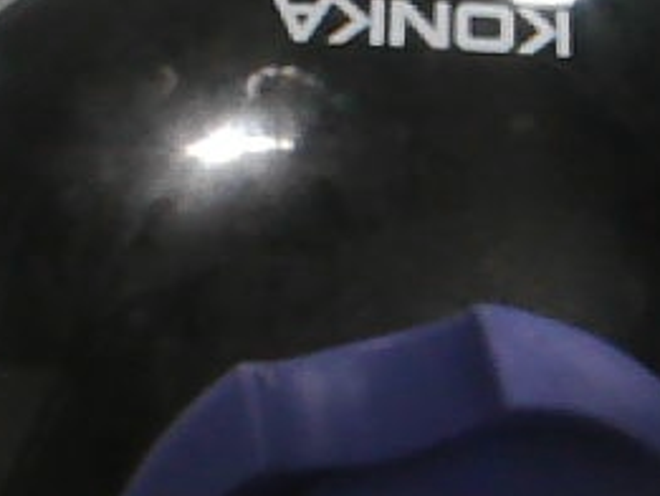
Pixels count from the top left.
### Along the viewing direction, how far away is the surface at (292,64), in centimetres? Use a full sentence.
The depth of the surface at (292,64) is 14.8 cm.

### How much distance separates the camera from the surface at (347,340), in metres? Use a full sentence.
The surface at (347,340) lies at roughly 0.149 m from the camera.

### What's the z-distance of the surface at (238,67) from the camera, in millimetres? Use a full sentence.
From the viewpoint of this photo, the surface at (238,67) is 148 mm away.

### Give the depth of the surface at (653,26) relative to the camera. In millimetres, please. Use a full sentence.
Relative to the camera, the surface at (653,26) sits at a depth of 149 mm.

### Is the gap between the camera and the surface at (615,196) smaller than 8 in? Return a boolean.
True

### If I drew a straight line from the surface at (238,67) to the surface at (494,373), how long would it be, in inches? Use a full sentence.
The distance of the surface at (238,67) from the surface at (494,373) is about 2.4 in.

